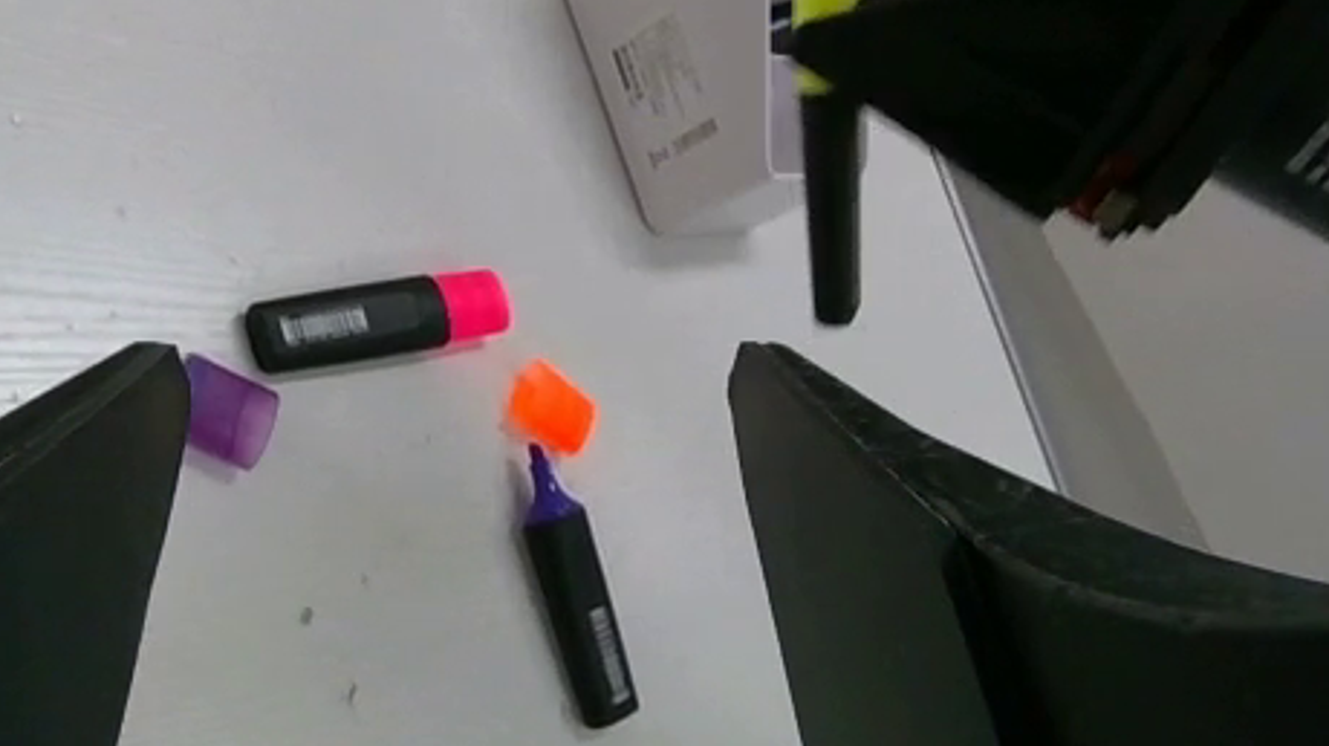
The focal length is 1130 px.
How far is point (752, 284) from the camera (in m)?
0.576
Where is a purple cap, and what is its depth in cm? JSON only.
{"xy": [232, 412], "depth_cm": 33.2}
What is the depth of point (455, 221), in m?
0.448
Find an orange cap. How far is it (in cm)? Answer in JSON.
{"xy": [544, 412], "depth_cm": 42.4}
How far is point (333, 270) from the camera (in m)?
0.397
